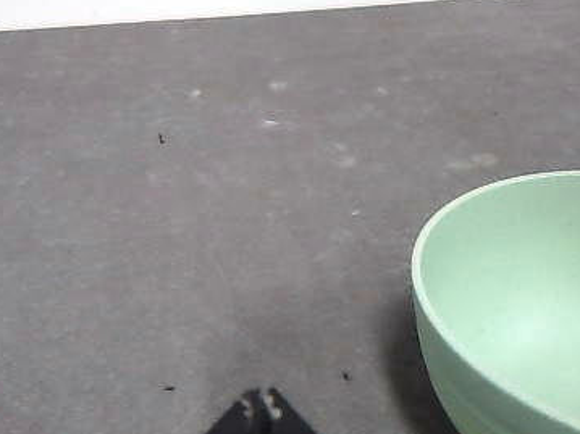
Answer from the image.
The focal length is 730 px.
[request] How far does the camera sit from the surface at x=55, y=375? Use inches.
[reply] 12.0 inches.
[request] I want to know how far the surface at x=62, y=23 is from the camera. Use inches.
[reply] 29.6 inches.
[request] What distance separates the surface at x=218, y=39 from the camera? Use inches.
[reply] 27.7 inches.
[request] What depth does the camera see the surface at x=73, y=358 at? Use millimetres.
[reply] 315 millimetres.
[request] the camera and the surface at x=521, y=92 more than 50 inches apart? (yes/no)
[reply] No.
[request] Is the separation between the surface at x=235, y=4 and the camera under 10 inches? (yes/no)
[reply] No.
